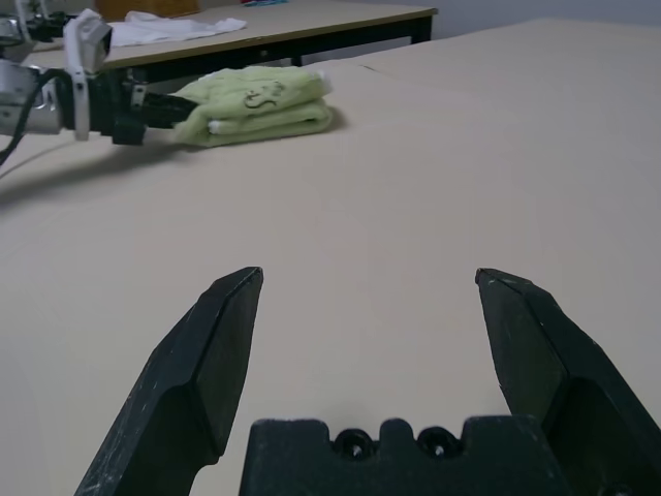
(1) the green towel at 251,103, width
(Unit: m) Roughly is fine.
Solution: 0.14
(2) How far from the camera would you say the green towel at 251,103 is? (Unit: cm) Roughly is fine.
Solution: 42
